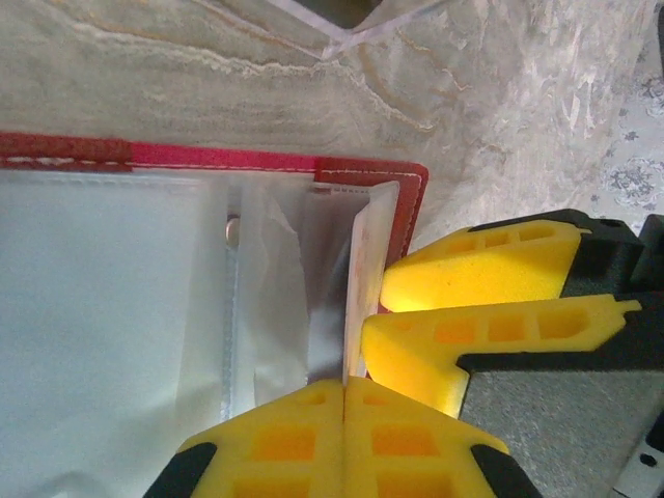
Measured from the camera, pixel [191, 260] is 80mm away.
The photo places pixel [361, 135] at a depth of 113mm.
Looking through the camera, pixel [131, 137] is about 66mm away.
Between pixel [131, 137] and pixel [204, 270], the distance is 29mm.
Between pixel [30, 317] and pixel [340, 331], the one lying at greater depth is pixel [340, 331].
